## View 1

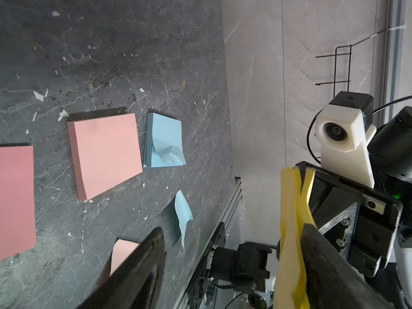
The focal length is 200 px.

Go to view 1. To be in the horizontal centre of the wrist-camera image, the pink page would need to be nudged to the right.
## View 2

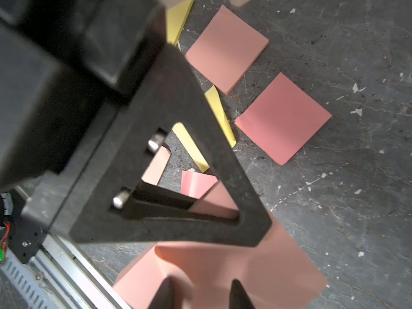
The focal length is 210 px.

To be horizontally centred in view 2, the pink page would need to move left.
